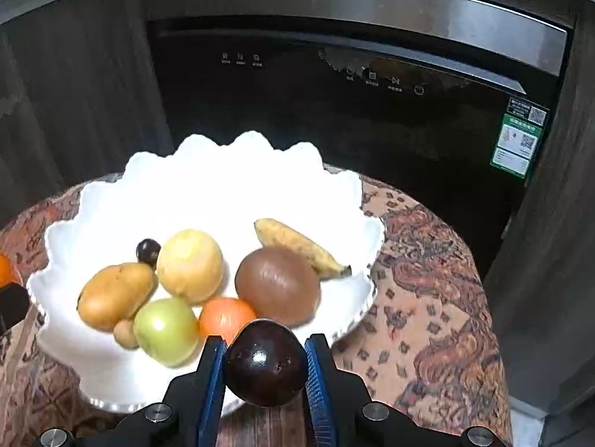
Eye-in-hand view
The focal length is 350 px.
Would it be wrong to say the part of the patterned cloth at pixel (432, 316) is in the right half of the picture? no
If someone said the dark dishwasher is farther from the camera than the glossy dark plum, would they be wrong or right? right
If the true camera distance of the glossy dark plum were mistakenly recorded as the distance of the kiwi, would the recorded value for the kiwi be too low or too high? too low
